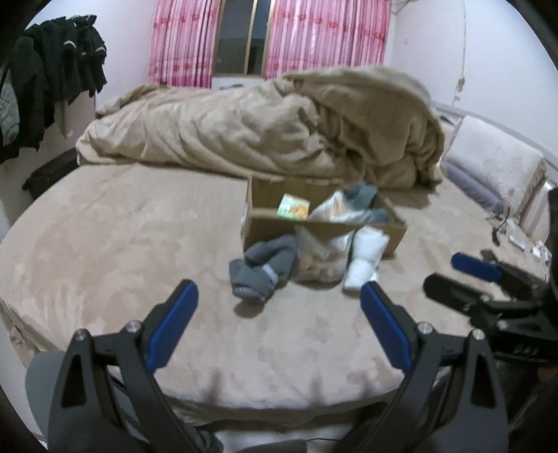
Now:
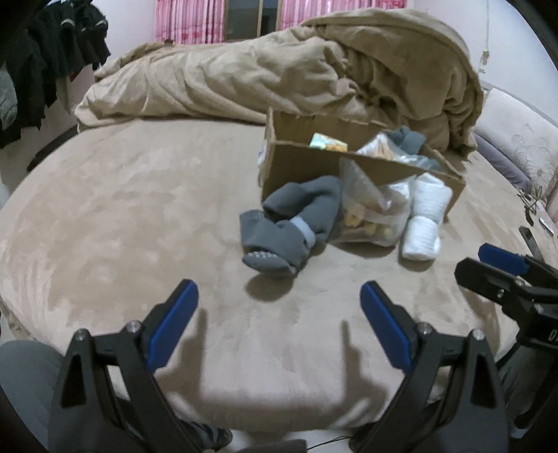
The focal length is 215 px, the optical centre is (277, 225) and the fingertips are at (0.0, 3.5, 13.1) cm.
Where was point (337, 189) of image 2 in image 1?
[294, 244]
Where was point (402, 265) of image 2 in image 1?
[346, 294]
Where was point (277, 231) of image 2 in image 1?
[253, 274]
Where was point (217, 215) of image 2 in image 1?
[213, 261]
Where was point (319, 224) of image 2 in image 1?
[280, 269]
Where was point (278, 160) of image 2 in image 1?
[254, 226]
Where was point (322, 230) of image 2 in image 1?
[282, 273]
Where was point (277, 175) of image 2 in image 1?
[253, 234]
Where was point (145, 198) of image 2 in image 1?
[158, 245]
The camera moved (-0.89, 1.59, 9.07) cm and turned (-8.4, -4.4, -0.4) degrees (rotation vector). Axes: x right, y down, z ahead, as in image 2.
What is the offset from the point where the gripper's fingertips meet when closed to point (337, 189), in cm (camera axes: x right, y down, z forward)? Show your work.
Same point in image 1: (294, 244)
Lens distortion: too large to triangulate
Estimated depth ≈ 16.7 cm
Right of the camera ≈ 4.9 cm
Down from the camera ≈ -2.9 cm
From the fingertips = (right, down, depth) − fingertips = (4.9, -2.9, 16.7) − (0.0, 3.5, 13.1) = (4.9, -6.4, 3.6) cm
Between the fingers? no
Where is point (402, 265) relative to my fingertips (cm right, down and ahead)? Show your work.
Same point in image 1: (346, 294)
Lens distortion: too large to triangulate
Estimated depth ≈ 17.6 cm
Right of the camera ≈ 12.0 cm
Down from the camera ≈ 3.8 cm
From the fingertips = (right, down, depth) − fingertips = (12.0, 3.8, 17.6) − (0.0, 3.5, 13.1) = (12.0, 0.3, 4.5) cm
Between the fingers? no
